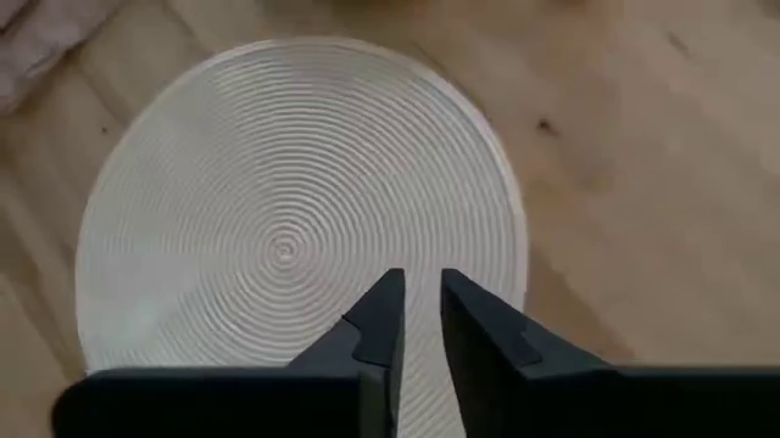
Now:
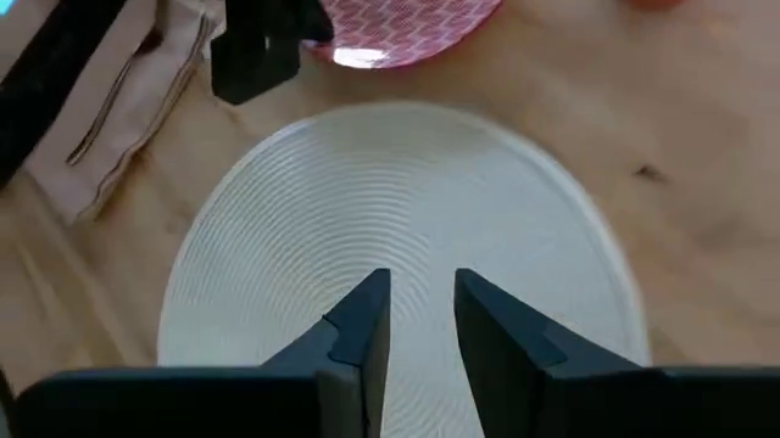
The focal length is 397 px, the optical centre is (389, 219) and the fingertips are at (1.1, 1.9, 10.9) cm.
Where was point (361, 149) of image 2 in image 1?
[307, 77]
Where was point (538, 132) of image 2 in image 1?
[461, 78]
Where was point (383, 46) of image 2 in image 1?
out of view
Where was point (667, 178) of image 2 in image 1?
[559, 132]
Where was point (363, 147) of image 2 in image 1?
[310, 77]
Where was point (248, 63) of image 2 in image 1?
out of view
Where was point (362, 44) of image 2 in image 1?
out of view
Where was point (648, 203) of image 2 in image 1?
[543, 151]
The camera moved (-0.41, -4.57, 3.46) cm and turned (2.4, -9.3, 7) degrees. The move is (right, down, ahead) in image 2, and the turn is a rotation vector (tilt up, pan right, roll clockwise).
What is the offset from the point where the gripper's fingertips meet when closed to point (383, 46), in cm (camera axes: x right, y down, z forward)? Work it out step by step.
Match in image 1: out of view, so can't triangulate
Depth by eye ~ 30.8 cm
Right of the camera = (x - centre x) * depth / focal length = (383 - 389) * 30.8 / 397 = -0.5 cm
Down from the camera = (y - centre y) * depth / focal length = (46 - 219) * 30.8 / 397 = -13.4 cm
Offset = (right, down, depth) - fingertips = (-0.5, -13.4, 30.8) - (1.1, 1.9, 10.9) = (-1.6, -15.3, 19.9) cm
Would the fingertips close on that exact spot? no
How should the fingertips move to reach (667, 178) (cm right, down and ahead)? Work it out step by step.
Match in image 1: (559, 132)
Lens distortion: small
With the camera's turn undone = (559, 132) rotated by (-2.4, 9.3, -7) degrees = (627, 117)
Parallax in y = 117 - 178 = -61 px
Pixels from centre = 117 - 219 = -102 px
Depth = (focal length * move down - pixels from centre * move ahead) / parallax = (397 * (-4.57) - (-102) * 3.46) / (-61) = (-1814.29 - (-352.92)) / (-61) = -1461.37 / (-61) = 24.0 cm
Right of the camera ~ 17.0 cm
Down from the camera ~ -2.5 cm
Offset = (right, down, depth) - fingertips = (17.0, -2.5, 24.0) - (1.1, 1.9, 10.9) = (15.9, -4.4, 13.1) cm
Would the fingertips close on that exact spot? no
